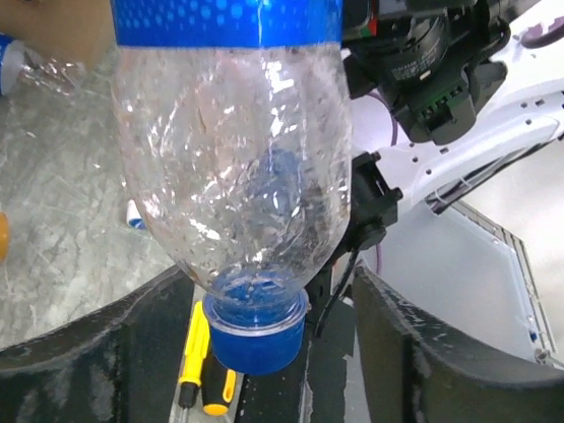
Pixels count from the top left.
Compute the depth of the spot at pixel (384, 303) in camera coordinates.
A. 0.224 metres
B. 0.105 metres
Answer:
B
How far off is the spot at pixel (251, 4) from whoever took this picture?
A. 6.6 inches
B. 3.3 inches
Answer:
B
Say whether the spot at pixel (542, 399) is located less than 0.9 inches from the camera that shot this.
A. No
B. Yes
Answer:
A
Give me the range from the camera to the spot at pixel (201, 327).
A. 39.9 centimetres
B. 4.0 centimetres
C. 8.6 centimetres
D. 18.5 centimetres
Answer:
A
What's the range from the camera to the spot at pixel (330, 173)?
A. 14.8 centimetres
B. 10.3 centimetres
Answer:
B
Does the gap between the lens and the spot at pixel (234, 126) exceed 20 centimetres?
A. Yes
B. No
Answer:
B
